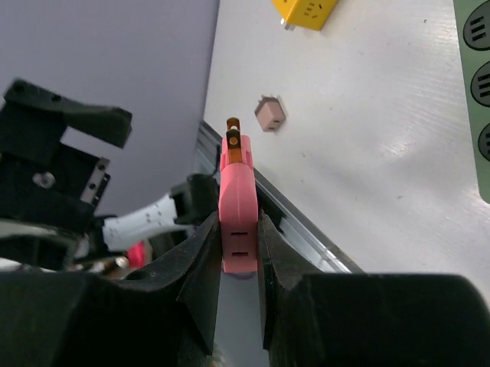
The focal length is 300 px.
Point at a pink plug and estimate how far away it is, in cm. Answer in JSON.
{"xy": [237, 206], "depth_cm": 12.7}
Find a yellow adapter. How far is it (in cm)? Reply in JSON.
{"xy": [310, 14], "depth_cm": 38.3}
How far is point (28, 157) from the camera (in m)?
0.251
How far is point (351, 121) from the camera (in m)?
0.379
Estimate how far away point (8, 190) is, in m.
0.247
